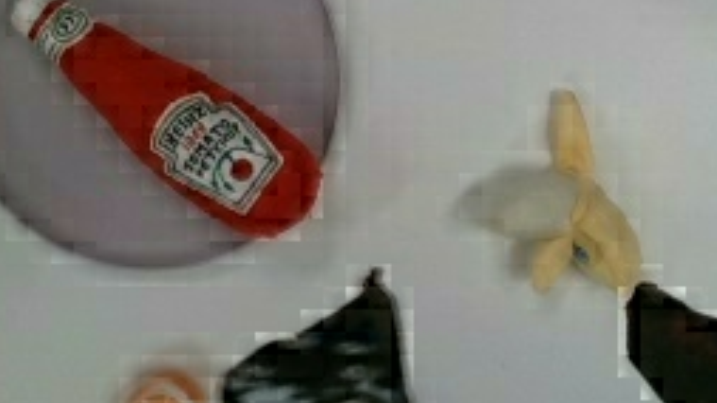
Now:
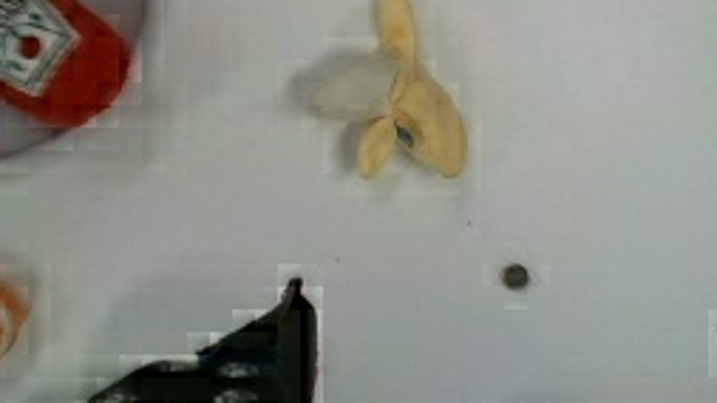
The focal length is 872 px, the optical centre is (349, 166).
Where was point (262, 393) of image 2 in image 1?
on the gripper
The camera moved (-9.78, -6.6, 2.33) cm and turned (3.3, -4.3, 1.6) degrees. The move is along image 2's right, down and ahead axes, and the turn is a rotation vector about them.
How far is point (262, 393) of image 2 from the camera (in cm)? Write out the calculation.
In image 1: it moves with the camera, so can't triangulate
Estimated depth ≈ 11.6 cm
